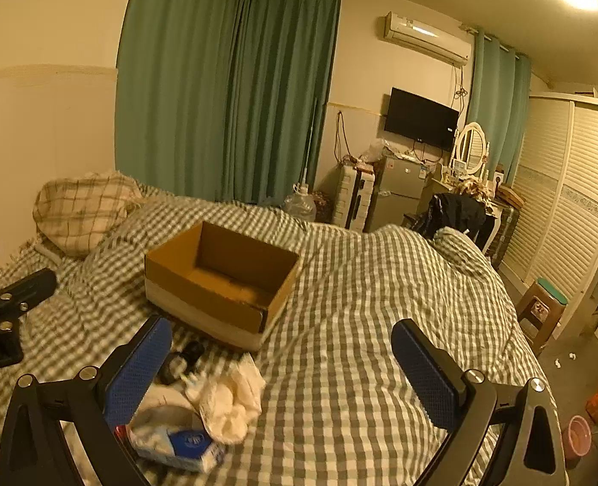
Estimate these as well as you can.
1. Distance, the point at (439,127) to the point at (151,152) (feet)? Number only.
8
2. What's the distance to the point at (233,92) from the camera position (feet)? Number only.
7
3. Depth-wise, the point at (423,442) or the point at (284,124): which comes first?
point at (423,442)
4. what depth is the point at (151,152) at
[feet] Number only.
4
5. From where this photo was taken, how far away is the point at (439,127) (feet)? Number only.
7
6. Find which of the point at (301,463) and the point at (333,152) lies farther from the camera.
point at (333,152)
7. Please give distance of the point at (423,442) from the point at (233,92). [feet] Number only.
9
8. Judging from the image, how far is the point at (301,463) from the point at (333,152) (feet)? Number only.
8
